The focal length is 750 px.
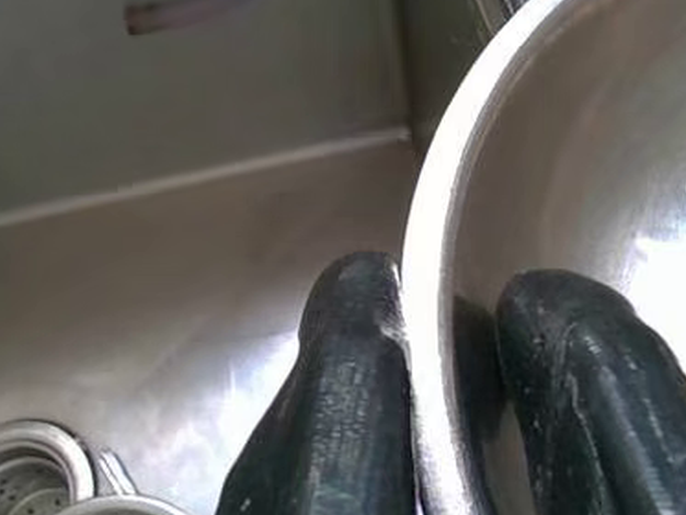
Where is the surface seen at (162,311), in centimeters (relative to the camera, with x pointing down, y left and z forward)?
(3.2, 10.7, 43.7)

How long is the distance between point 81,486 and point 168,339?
0.092m

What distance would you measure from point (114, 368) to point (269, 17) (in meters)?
0.215

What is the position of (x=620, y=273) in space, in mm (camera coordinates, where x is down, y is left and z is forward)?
(3, -48, 124)

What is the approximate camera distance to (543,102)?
0.119 meters

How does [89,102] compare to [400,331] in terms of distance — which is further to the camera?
[89,102]

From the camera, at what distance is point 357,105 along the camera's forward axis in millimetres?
454

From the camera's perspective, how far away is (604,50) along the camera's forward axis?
0.126 meters

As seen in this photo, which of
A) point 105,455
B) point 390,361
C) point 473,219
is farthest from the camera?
point 105,455

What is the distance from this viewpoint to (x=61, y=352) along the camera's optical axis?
434 mm

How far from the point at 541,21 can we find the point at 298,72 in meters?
0.328

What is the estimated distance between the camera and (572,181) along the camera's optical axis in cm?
12.6

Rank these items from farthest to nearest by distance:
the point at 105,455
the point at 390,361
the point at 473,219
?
the point at 105,455, the point at 473,219, the point at 390,361

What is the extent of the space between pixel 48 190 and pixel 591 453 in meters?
0.476

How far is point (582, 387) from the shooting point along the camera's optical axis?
2.69 inches

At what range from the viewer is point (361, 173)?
466 mm

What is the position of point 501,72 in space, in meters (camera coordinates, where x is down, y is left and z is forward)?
(-0.027, -0.024, 0.109)

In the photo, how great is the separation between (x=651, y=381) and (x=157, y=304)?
400 millimetres

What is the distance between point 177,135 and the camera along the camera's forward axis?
45.8 cm

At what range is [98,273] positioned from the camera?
460 millimetres

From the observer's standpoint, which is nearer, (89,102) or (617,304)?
(617,304)

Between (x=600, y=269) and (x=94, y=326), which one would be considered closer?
(x=600, y=269)

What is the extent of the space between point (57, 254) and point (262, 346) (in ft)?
0.524
